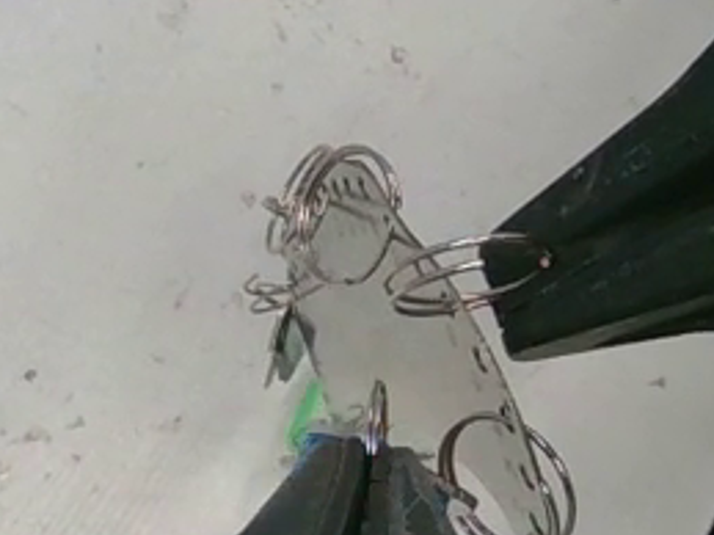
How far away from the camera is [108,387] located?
394 mm

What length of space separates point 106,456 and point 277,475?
5.5cm

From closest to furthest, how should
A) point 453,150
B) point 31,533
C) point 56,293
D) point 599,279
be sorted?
point 599,279 → point 31,533 → point 56,293 → point 453,150

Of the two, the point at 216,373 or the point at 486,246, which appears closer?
the point at 486,246

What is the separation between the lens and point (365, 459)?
5.64 inches

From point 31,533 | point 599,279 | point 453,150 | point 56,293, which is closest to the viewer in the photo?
point 599,279

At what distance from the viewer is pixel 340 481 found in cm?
12.6

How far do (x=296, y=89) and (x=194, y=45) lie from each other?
0.040 m

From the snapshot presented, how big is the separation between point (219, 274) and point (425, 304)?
0.243 meters

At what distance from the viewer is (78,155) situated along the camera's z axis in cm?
41.9

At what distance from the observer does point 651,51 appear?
0.451 m

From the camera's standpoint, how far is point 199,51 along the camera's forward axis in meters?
0.436

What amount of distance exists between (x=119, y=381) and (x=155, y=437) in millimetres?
22

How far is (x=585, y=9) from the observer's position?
45.4cm

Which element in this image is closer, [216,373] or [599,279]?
[599,279]

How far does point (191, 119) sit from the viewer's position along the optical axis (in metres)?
0.426

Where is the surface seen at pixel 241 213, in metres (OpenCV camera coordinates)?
(-0.039, -0.018, 0.417)

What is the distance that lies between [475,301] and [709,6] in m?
0.333

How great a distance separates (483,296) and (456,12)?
11.83 inches

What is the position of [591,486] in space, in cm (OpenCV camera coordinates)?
(7.9, 7.4, 39.7)

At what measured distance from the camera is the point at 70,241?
1.342 feet

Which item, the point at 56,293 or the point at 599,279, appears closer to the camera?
the point at 599,279

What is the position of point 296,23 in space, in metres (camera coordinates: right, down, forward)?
(-0.021, -0.088, 0.442)
